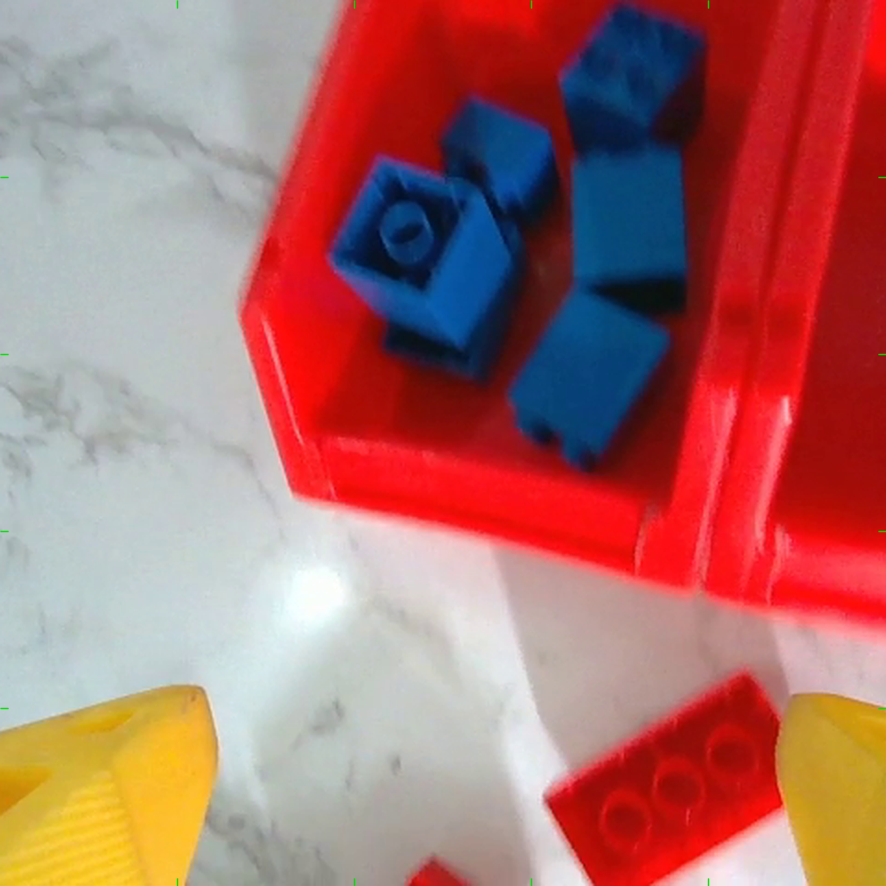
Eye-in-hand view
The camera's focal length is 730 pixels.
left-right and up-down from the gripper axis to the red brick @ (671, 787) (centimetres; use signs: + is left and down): [-4.4, 8.4]
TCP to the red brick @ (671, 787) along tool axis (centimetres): 6.3
